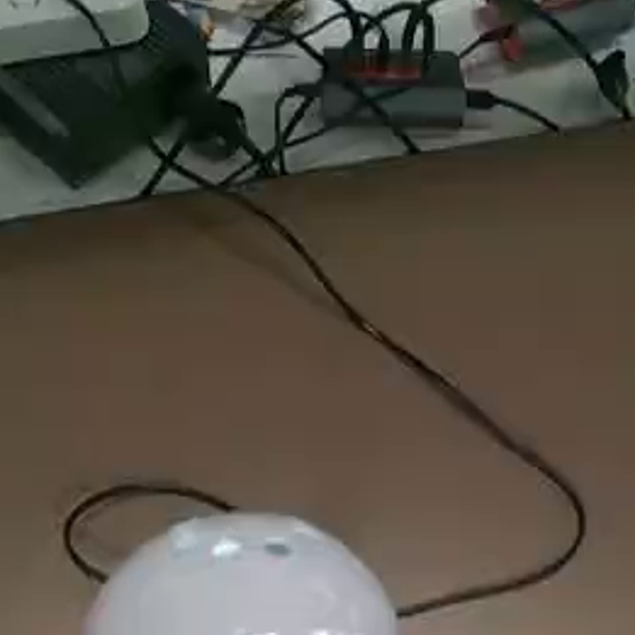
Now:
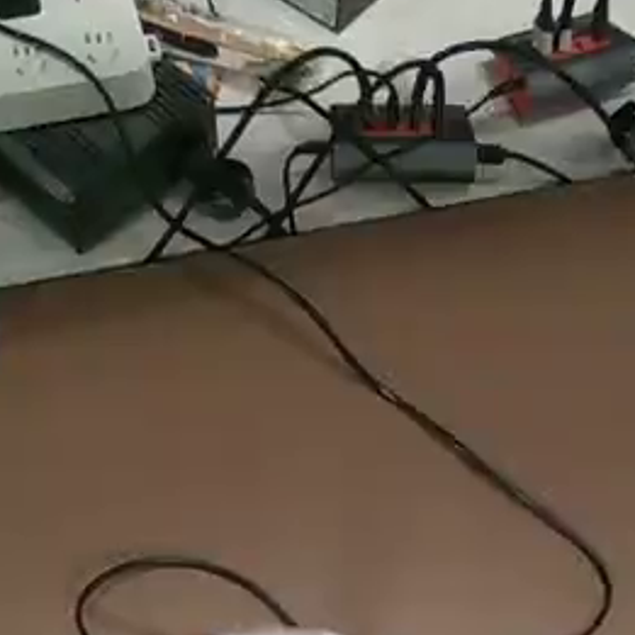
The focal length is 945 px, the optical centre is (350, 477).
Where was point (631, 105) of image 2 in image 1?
[619, 54]
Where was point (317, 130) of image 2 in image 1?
[308, 72]
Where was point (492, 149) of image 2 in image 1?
[481, 95]
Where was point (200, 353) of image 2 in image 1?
[190, 289]
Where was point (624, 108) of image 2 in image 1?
[612, 57]
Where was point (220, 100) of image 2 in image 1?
[213, 42]
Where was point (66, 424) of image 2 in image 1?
[58, 354]
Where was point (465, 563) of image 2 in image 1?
[444, 494]
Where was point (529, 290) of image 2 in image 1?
[513, 234]
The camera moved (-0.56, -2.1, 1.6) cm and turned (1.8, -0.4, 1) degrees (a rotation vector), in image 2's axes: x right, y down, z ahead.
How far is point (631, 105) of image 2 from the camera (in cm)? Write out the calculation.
Match in image 1: (619, 54)
Lens distortion: small
Corrected for the turn = (619, 54) rotated by (-1.8, 0.4, -1) degrees = (615, 84)
Parallax in y = 84 - 105 = -21 px
Pixels from centre = 84 - 477 = -393 px
Depth = (focal length * move down - pixels from centre * move ahead) / parallax = (945 * (-2.1) - (-393) * 1.6) / (-21) = (-1984.5 - (-628.8)) / (-21) = -1355.7 / (-21) = 64.6 cm
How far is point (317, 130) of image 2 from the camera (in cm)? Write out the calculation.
Match in image 1: (308, 72)
Lens distortion: small
Corrected for the turn = (308, 72) rotated by (-1.8, 0.4, -1) degrees = (308, 108)
Parallax in y = 108 - 130 = -22 px
Pixels from centre = 108 - 477 = -369 px
Depth = (focal length * move down - pixels from centre * move ahead) / parallax = (945 * (-2.1) - (-369) * 1.6) / (-22) = (-1984.5 - (-590.4)) / (-22) = -1394.1 / (-22) = 63.4 cm
